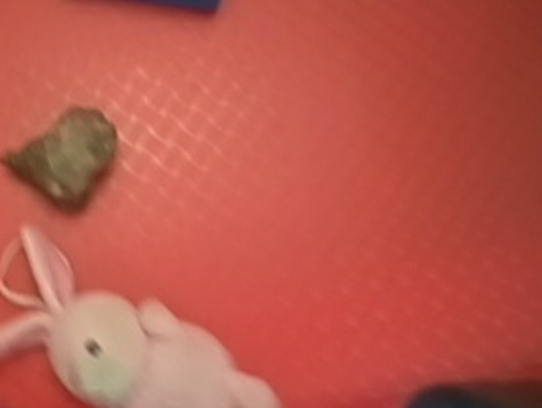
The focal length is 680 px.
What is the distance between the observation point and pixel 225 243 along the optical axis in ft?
0.838

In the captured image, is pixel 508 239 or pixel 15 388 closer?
pixel 15 388

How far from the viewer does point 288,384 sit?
254mm

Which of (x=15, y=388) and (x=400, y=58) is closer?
(x=15, y=388)

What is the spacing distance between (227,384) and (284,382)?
0.035 m

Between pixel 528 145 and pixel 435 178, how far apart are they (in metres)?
0.042

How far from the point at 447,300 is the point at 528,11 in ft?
0.407

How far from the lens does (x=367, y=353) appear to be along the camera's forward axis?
26.3 cm

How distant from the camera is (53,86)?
248 mm

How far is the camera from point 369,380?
26.2 centimetres

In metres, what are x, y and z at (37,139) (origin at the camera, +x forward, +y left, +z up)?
(0.228, 0.080, 0.023)

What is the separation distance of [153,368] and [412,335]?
105 mm

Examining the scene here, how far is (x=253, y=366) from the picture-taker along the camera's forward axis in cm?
25.2

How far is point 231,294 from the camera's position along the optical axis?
25.4 cm

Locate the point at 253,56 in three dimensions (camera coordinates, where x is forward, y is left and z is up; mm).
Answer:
(267, 6, 57)

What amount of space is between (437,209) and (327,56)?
73 mm

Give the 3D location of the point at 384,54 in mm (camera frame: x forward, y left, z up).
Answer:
(279, -44, 59)

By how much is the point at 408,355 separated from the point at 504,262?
0.054 metres

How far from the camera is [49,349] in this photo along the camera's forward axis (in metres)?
0.220

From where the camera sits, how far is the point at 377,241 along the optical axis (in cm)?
26.9
